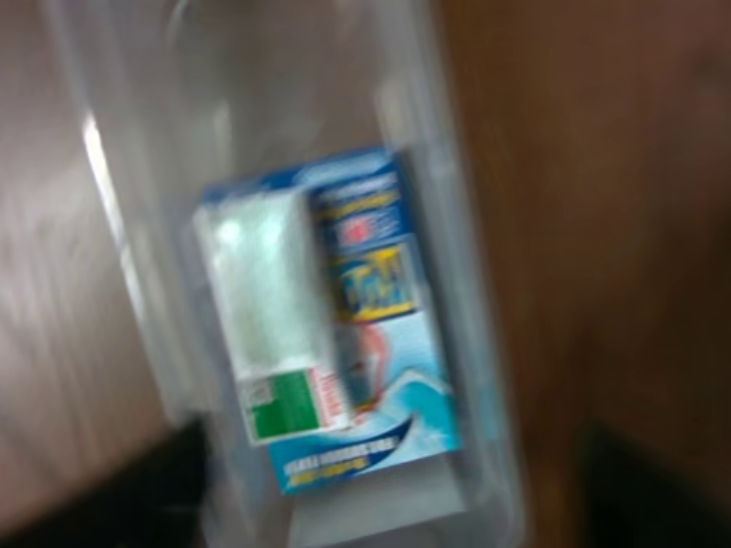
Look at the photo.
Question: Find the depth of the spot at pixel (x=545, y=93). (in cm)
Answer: 29.2 cm.

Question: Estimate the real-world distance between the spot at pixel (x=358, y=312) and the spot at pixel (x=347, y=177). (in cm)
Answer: 7.3 cm.

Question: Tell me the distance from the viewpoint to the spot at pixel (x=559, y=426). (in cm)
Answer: 31.6 cm.

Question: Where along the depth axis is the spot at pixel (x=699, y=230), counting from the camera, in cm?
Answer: 30.4 cm.

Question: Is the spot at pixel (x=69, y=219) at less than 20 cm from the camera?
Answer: Nope.

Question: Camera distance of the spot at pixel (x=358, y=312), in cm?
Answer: 27.0 cm.

